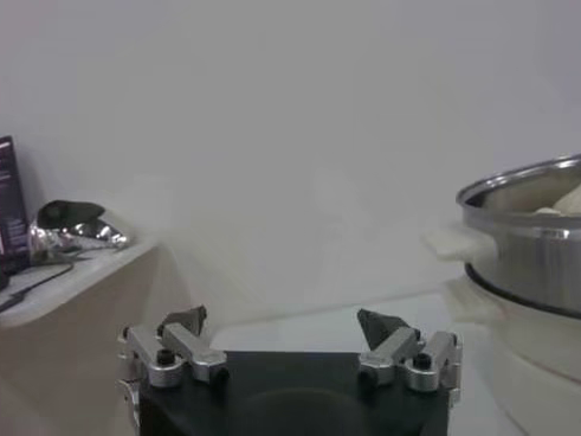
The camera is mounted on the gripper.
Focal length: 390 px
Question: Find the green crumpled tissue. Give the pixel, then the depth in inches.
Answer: I don't see the green crumpled tissue anywhere in the frame.

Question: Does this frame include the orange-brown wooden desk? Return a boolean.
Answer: false

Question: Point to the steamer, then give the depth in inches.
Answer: [563, 242], 10.5 inches

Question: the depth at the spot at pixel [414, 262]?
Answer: 27.7 inches, roughly.

